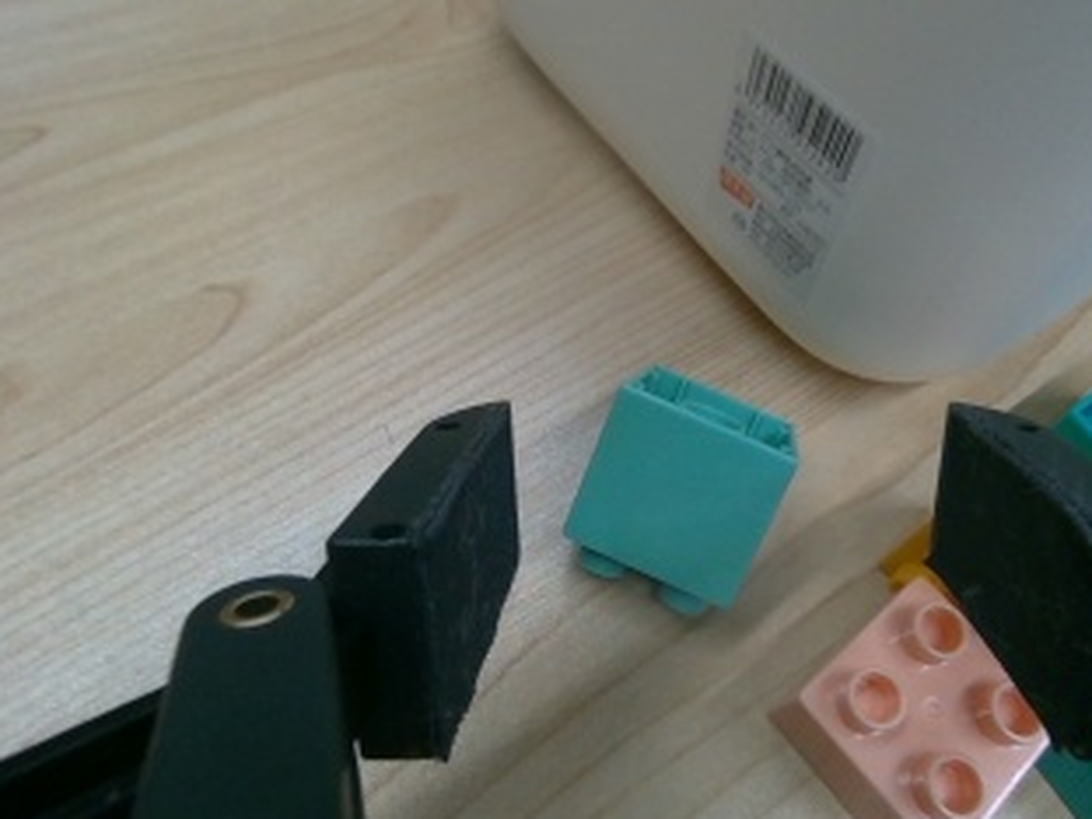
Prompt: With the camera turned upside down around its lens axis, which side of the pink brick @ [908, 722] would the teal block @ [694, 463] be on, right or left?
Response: right

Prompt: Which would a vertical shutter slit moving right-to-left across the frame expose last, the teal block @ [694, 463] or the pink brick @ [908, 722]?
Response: the teal block

